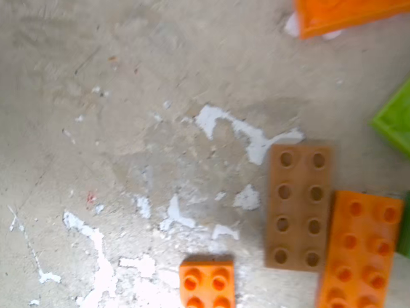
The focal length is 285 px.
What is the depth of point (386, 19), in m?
0.150
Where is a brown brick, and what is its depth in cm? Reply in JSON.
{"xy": [298, 208], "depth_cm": 15.2}
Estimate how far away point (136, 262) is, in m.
0.178
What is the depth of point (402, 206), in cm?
15.2
